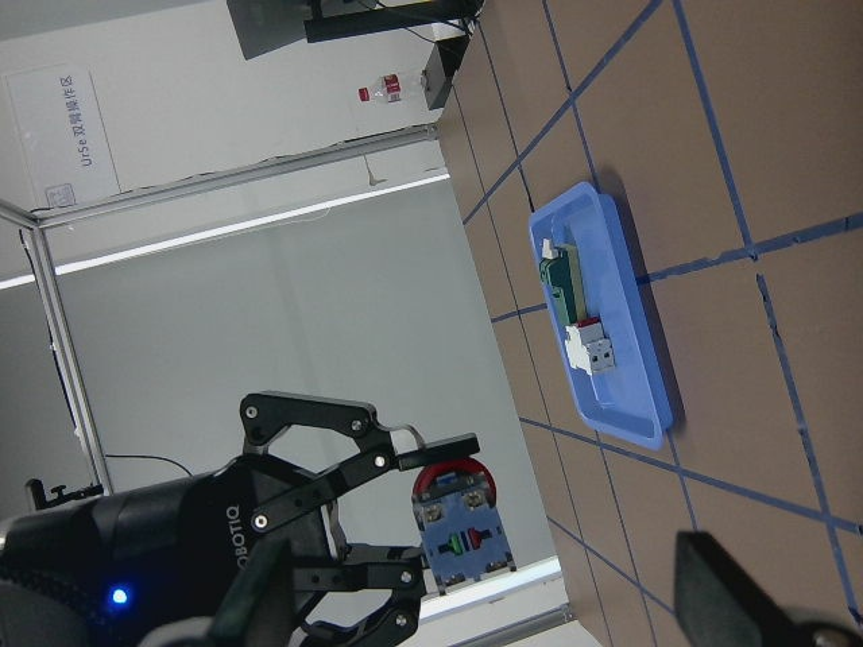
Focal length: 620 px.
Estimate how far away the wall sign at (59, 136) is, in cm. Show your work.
Actual size ~ 30.5 cm
Edges: (22, 146), (103, 125)
Size in the image = sqrt((103 - 22)**2 + (146 - 125)**2) = 84 px
Depth = focal length * actual size / size in the image = 620 * 30.5 / 84 = 225.1 cm
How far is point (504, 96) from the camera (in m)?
0.991
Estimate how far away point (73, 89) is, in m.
2.366
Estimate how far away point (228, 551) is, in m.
0.261
